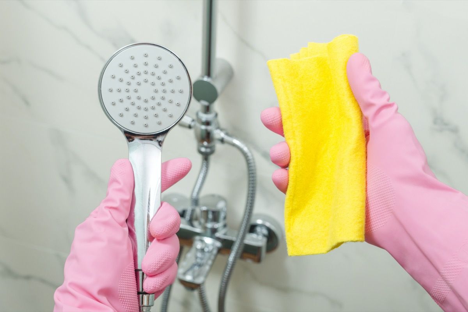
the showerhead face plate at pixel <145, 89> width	8.5cm
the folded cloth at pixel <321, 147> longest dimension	19.4cm
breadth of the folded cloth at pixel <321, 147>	7.0cm
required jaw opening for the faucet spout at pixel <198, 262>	3.4cm
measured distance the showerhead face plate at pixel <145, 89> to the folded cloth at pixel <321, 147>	17.7cm
